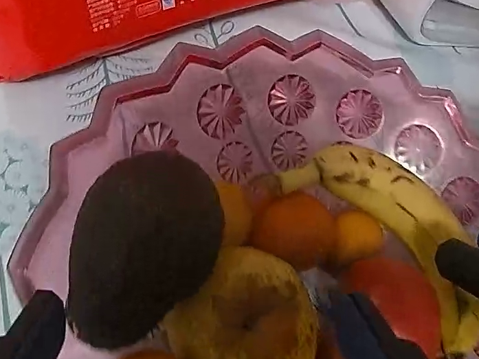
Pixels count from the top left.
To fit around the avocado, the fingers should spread 5.6 cm.
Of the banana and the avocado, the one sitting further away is the banana.
